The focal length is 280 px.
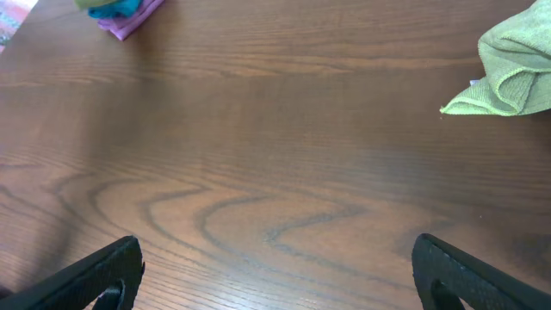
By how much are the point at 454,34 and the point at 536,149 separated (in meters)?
0.164

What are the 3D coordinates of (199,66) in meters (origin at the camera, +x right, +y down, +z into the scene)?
(-0.124, -0.146, 0.468)

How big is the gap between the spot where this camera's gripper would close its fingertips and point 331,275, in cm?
21.1

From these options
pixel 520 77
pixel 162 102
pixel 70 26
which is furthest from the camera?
pixel 70 26

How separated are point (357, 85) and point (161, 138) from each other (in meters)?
0.297

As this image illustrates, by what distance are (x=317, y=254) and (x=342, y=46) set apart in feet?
0.905

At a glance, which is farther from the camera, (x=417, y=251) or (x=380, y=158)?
(x=380, y=158)

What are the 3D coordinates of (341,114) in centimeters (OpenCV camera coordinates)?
(8.5, -4.8, 34.6)

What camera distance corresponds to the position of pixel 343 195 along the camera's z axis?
30.6 cm

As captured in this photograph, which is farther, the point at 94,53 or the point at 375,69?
the point at 94,53

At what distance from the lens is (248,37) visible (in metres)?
0.457

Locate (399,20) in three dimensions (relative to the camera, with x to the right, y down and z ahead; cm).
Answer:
(17.0, -18.0, 37.3)

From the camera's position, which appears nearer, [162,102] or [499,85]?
[499,85]

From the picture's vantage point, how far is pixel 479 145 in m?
0.281

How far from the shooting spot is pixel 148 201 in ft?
1.284

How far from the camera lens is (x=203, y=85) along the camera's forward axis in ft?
1.467

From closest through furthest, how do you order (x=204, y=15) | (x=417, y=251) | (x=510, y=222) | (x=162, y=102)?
(x=417, y=251), (x=510, y=222), (x=162, y=102), (x=204, y=15)

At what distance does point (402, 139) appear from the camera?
1.012ft

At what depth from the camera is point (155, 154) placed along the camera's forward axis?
0.422 m

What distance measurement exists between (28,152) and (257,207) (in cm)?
49.6

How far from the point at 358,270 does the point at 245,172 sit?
0.172 m

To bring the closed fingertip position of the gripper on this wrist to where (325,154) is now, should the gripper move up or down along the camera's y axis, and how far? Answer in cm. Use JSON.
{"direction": "up", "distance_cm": 3.4}

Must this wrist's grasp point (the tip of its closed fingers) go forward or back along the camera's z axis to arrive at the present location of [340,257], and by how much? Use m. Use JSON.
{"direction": "forward", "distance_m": 0.187}

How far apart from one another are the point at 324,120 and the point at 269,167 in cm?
9.1

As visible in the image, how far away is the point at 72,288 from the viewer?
0.064m

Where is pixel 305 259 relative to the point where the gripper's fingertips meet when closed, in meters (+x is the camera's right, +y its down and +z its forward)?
(0.034, 0.076, 0.197)

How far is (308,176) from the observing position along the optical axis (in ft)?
1.076
